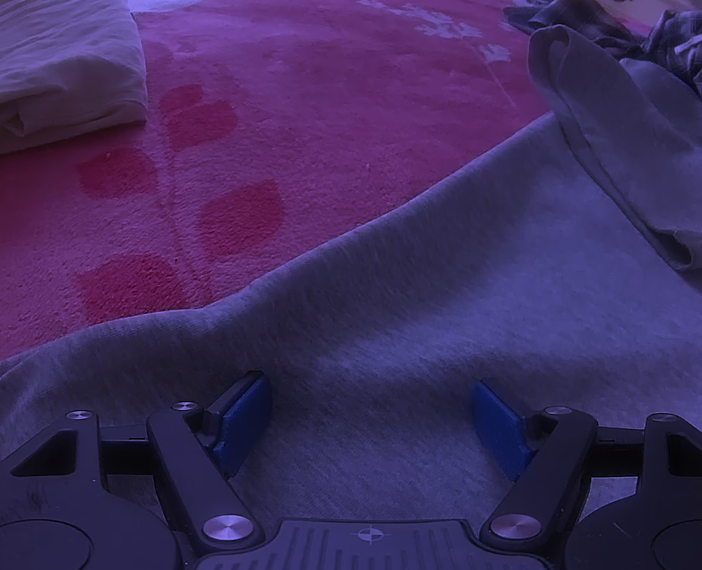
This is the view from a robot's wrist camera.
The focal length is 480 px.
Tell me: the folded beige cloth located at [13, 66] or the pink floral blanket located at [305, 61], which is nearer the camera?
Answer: the folded beige cloth
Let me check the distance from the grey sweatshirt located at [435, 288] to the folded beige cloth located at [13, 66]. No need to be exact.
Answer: 0.29 metres
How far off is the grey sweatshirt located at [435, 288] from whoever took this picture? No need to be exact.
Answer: 0.18 metres
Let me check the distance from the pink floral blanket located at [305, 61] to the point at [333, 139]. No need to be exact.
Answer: 0.12 metres
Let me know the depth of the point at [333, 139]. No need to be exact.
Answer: 0.27 metres
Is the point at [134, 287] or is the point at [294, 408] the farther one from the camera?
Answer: the point at [134, 287]
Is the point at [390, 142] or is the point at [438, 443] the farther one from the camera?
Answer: the point at [390, 142]
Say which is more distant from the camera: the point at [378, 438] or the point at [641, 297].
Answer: the point at [641, 297]
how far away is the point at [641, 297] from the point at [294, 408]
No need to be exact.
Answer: 0.16 metres
